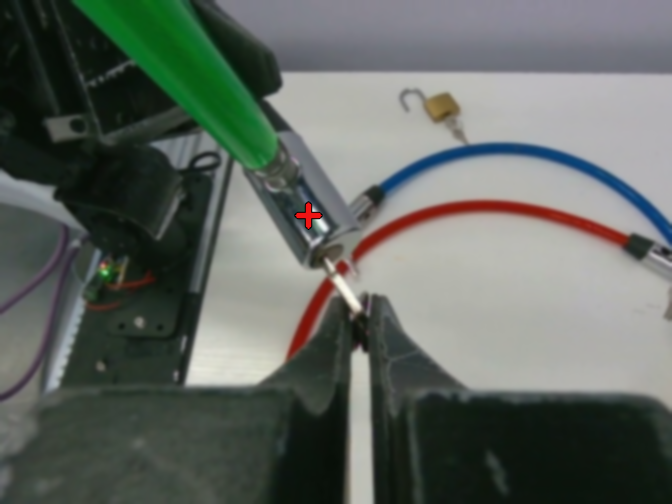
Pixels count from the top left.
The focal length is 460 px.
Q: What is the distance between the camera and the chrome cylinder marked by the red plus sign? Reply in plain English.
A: Depth: 12.7 cm.
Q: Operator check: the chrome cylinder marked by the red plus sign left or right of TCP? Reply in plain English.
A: My answer: left.
